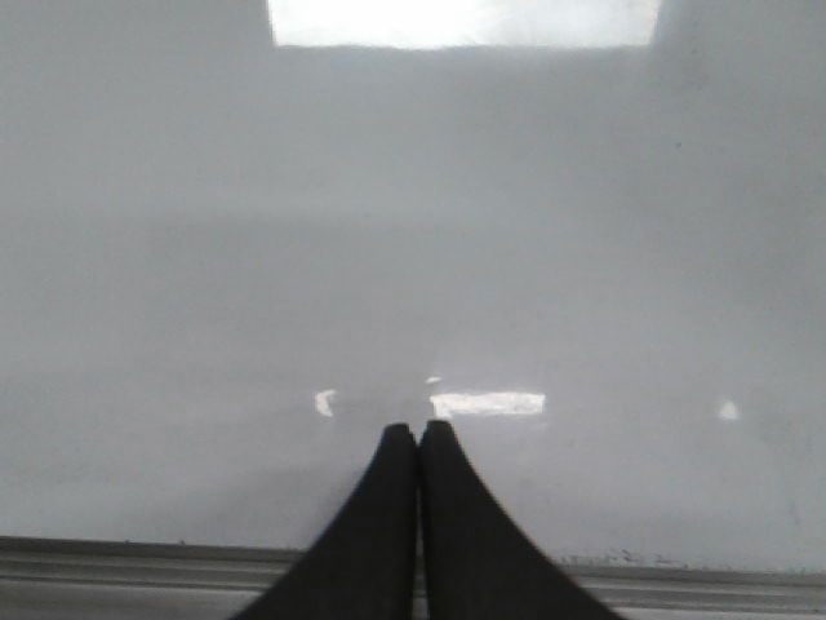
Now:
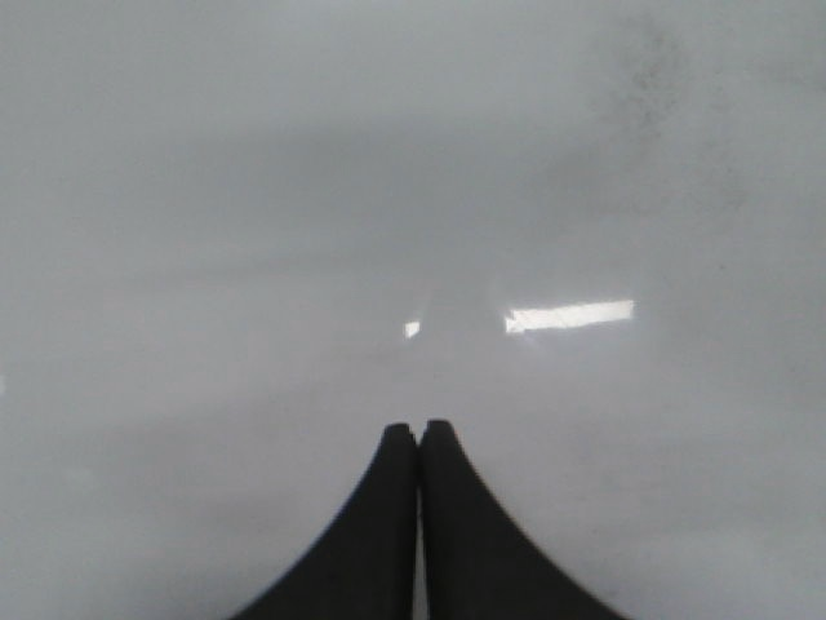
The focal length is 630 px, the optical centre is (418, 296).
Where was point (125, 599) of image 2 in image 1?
out of view
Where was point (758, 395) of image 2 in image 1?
[700, 287]
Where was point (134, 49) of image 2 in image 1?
out of view
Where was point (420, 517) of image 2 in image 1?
on the gripper
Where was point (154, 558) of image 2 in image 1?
out of view
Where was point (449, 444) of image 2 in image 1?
on the gripper
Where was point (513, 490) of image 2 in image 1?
[431, 357]
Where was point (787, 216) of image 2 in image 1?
[746, 107]
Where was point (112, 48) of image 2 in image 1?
out of view
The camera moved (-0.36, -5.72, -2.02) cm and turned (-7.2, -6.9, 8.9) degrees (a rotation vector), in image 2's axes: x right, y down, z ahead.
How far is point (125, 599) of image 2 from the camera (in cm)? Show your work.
Match in image 1: out of view, so can't triangulate
Depth ~ 17.7 cm
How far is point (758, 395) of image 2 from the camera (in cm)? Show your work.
Match in image 1: (700, 287)
Lens distortion: small
Corrected for the turn = (700, 287) rotated by (7.2, 6.9, -8.9) degrees = (790, 151)
Shift in y = 151 - 395 = -244 px
Pixels from centre = 151 - 296 = -145 px
Depth = (focal length * move down - pixels from centre * move ahead) / shift = (630 * (-5.72) - (-145) * (-2.02)) / (-244) = (-3603.6 - 292.9) / (-244) = -3896.5 / (-244) = 16.0 cm
